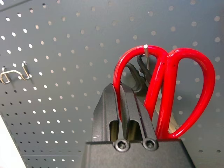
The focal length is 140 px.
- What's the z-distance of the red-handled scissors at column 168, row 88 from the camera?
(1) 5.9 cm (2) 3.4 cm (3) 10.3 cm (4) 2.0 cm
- 3
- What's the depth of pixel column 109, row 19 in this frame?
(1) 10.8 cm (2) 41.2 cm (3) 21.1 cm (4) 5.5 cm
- 3
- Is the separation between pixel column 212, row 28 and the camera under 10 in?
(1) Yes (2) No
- 1
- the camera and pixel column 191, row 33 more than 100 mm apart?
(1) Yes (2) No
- 1
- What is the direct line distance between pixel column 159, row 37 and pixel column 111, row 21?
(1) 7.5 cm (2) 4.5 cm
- 1
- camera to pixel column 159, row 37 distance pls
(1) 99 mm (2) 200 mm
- 2
